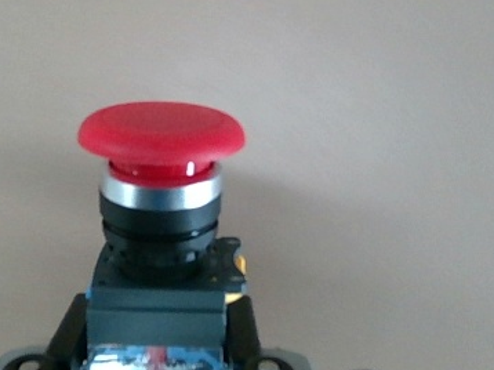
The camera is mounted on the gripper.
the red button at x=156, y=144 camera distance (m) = 0.120
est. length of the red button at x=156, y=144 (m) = 0.038
